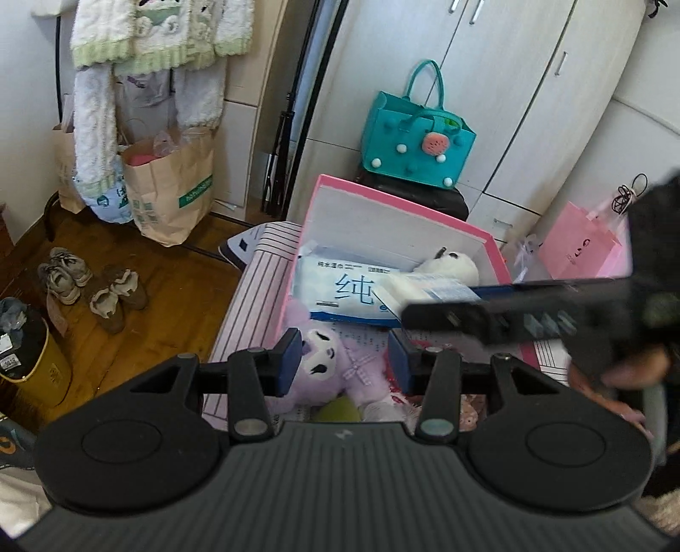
Prompt: From this vantage point, how far off is the spot at 112,319 in meters? Digits only.
Response: 0.808

Prompt: Does the camera see the purple plush @ 327,361 at a greater distance than the spot at 494,35? True or false?
Response: False.

Prompt: At what distance from the camera does the spot at 490,210 appear in meters? Digits only.
Response: 1.162

